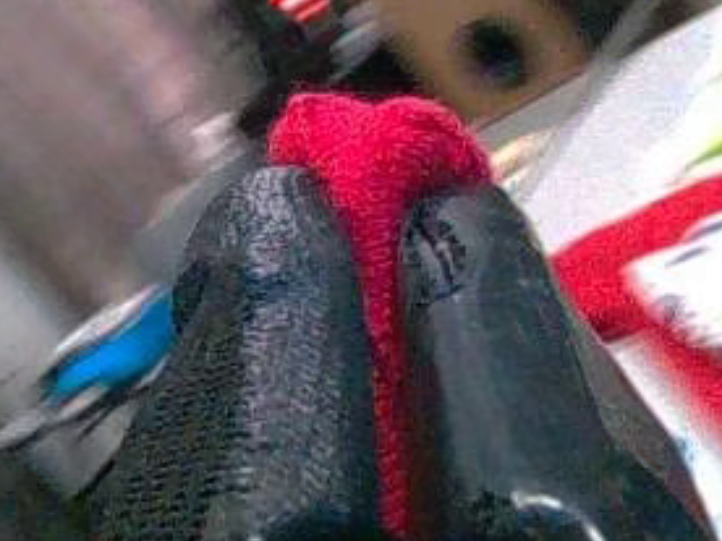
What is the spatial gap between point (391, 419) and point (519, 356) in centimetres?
1.3

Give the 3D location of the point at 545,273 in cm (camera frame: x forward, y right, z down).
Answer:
(7.5, 1.3, 0.0)

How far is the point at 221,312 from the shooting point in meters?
0.069

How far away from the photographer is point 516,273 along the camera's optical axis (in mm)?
74

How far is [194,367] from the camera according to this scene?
67 millimetres

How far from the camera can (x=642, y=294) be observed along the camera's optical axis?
0.647 meters

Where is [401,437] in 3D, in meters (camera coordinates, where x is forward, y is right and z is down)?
(0.074, 0.003, 0.011)

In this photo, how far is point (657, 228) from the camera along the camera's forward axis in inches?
26.65

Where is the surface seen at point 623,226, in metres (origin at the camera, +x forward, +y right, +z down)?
(0.723, 0.173, -0.031)

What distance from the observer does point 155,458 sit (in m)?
0.064

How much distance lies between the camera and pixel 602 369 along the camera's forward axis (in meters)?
0.070

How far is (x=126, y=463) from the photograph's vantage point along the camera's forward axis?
0.220 ft

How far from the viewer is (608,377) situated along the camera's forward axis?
6.9 centimetres

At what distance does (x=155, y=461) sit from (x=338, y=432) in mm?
11
